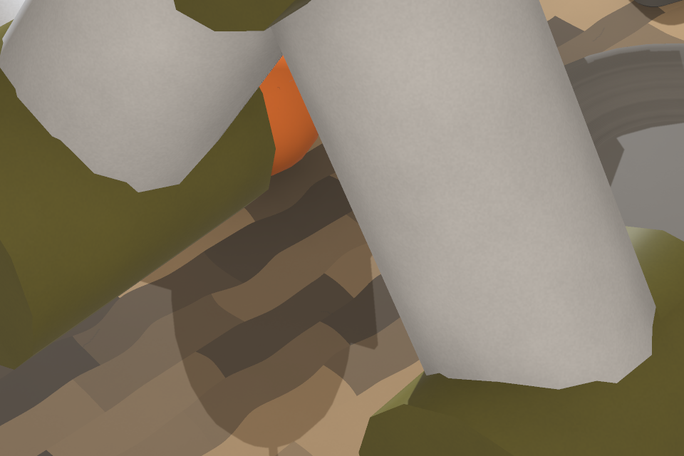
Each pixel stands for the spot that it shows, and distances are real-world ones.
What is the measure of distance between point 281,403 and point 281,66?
0.450 feet

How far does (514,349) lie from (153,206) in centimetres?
10.4

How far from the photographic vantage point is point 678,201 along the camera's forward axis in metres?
0.60

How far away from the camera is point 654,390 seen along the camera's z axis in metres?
0.37

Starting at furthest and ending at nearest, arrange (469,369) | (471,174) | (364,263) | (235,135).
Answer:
(364,263) → (235,135) → (469,369) → (471,174)

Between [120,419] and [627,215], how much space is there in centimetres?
21.4

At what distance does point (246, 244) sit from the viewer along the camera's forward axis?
1.956ft

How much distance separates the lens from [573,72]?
64.4 centimetres

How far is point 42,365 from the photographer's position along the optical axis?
55.1 cm

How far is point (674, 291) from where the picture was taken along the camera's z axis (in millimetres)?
390

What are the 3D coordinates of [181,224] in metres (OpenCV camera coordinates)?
(-0.044, -0.001, 0.412)

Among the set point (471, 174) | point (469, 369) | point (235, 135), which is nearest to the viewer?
point (471, 174)

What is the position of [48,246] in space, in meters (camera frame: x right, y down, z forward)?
(-0.073, 0.005, 0.378)

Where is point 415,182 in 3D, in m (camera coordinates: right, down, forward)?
(0.017, -0.011, 0.350)

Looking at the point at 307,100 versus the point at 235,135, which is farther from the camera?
the point at 235,135

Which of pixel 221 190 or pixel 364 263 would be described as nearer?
pixel 221 190

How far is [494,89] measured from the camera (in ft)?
1.12

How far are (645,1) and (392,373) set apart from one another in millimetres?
258

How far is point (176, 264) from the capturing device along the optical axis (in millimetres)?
589

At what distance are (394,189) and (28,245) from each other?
0.09 metres

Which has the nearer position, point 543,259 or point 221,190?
point 543,259

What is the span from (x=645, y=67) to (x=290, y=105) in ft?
0.53

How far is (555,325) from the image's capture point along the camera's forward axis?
36.2 cm
